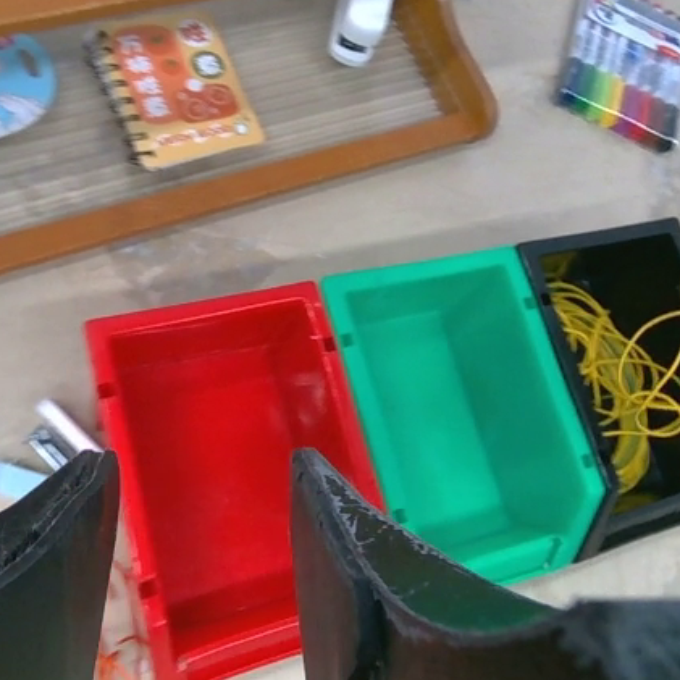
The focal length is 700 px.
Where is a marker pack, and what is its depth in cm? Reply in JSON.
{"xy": [619, 86], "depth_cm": 53.7}
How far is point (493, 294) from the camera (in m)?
0.396
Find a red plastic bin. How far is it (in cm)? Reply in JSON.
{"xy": [220, 381], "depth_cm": 40.9}
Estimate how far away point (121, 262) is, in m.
0.419
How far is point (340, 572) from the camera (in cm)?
8.4
